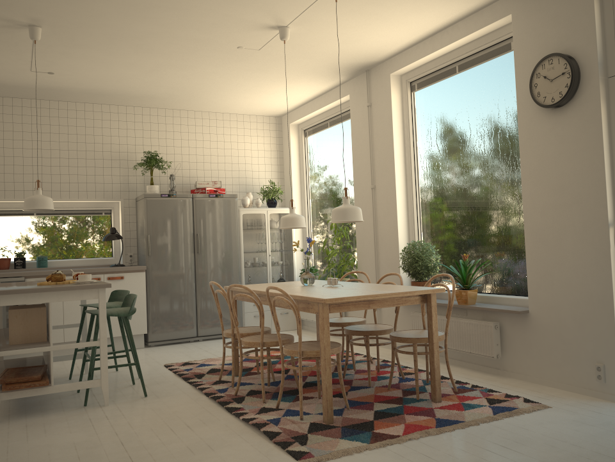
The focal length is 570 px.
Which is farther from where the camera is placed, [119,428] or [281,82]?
[281,82]

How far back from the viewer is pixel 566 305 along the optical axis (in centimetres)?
392

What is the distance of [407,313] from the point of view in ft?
18.1

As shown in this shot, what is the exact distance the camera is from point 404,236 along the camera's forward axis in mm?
5634

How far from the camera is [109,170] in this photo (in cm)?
683

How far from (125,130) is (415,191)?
12.0 ft

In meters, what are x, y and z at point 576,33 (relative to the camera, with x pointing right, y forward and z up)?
(1.79, 3.79, 1.32)

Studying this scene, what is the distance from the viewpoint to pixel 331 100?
6695 mm

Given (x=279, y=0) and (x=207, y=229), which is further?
(x=207, y=229)

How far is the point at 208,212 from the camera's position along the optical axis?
684 cm

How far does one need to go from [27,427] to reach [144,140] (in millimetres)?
4194

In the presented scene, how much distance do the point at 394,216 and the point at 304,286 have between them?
158 centimetres

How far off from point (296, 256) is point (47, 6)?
4428 mm

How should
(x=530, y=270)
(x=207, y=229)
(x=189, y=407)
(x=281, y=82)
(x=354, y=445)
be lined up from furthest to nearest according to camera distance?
(x=207, y=229)
(x=281, y=82)
(x=530, y=270)
(x=189, y=407)
(x=354, y=445)

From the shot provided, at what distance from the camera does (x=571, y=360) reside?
3.90 metres

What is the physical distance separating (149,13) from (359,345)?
2.99m

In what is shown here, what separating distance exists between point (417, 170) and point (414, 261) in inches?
36.8

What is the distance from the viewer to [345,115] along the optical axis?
22.1 feet

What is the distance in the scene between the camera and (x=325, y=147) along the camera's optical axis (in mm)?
7204

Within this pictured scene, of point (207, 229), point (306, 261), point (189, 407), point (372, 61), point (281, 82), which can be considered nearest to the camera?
point (189, 407)

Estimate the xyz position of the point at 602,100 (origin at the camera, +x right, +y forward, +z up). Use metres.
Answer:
(1.90, 3.66, 0.84)

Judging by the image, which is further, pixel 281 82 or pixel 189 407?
pixel 281 82

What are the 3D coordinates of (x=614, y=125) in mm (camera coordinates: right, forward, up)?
(1973, 3654, 674)
